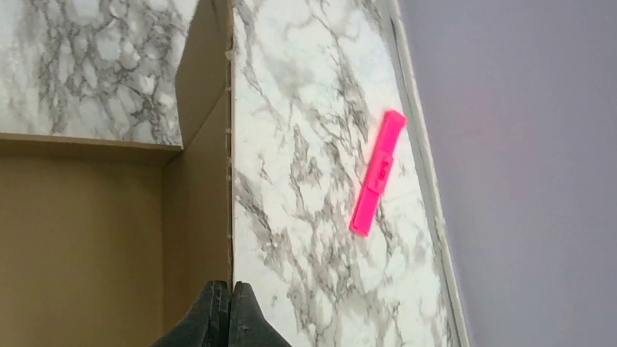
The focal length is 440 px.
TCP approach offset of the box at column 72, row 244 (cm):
15.8
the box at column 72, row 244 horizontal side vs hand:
left
